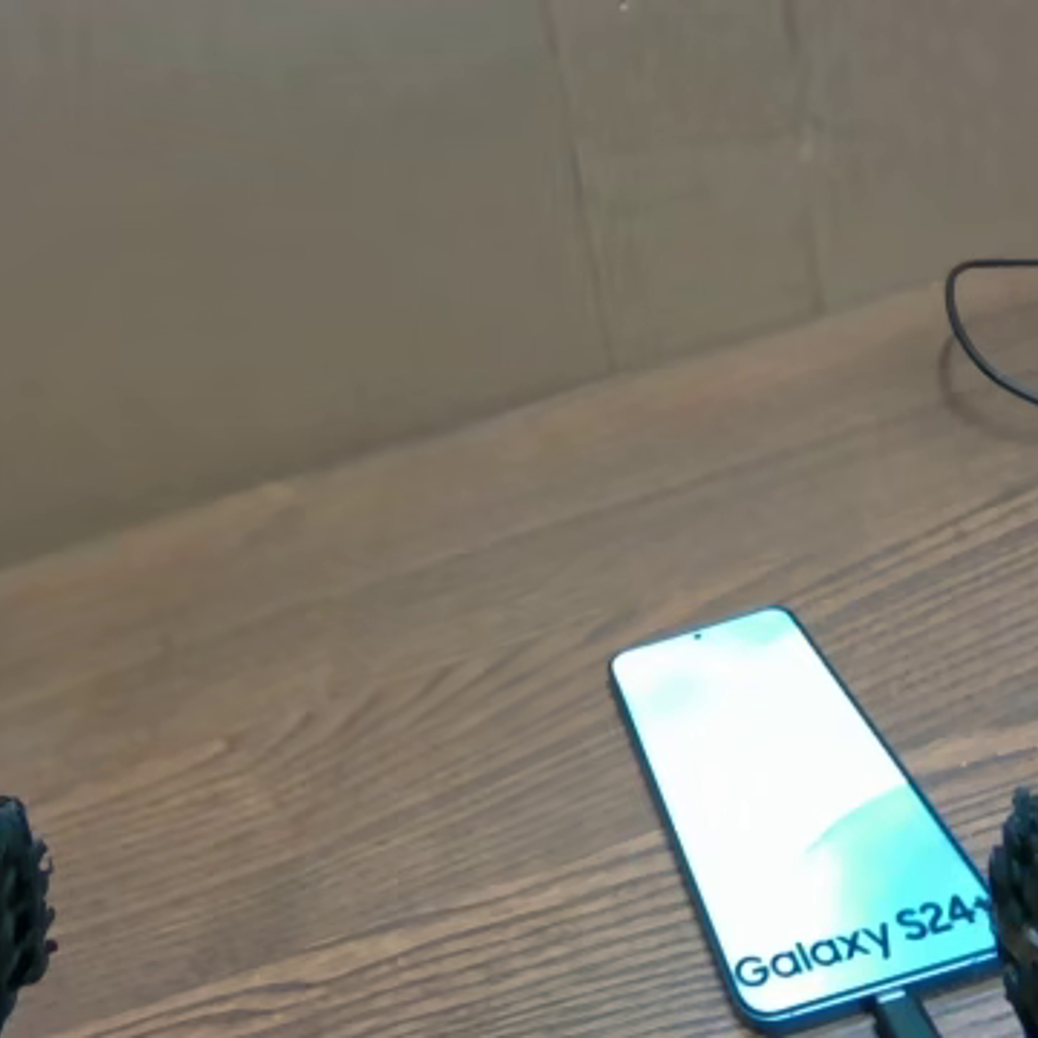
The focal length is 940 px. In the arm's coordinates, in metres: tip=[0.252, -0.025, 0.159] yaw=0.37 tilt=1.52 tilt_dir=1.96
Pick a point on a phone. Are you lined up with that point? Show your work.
Phone: pixel (831, 877)
Going straight down, the gripper lands: below the image
Error right in the image ≈ 0.060 m
Error up in the image ≈ 0.113 m
Image right, in the arm's axes = (cos(yaw), sin(yaw)) = (cos(0.37), sin(0.37)) = (0.932, 0.362)
Image up, in the arm's axes = (-sin(yaw), cos(yaw)) = (-0.362, 0.932)
Move = error right · image right + error up · image up = 0.060 · (0.932, 0.362) + 0.113 · (-0.362, 0.932) = (0.015, 0.127) m
New position = tip + move = (0.252, -0.025) + (0.015, 0.127) = (0.267, 0.102) m
Length of the move = √(0.015² + 0.127²) = 0.128 m
Lined up (within 0.02 m)? 0.128 ≥ 0.02, so no
